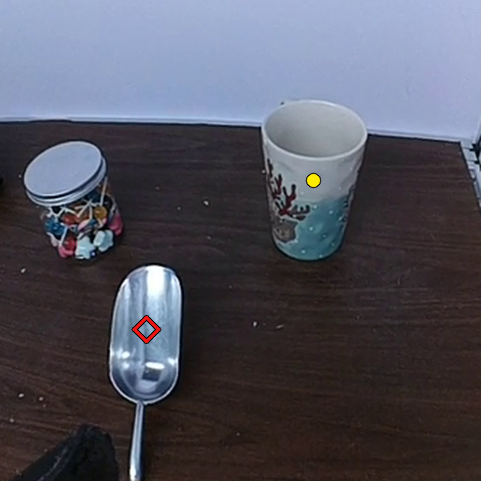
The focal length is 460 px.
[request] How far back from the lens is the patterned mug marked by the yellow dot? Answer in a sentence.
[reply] In this image, the depth of the patterned mug marked by the yellow dot is roughly 15.0 inches.
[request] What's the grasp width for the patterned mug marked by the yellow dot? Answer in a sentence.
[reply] To fit around the patterned mug marked by the yellow dot, the fingers should spread 3.2 inches.
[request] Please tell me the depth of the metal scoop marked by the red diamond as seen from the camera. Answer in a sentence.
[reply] The distance between the camera and the metal scoop marked by the red diamond comes out to 13.7 inches.
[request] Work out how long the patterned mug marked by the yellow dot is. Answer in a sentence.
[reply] Physically, the patterned mug marked by the yellow dot is about 6.1 inches in length.
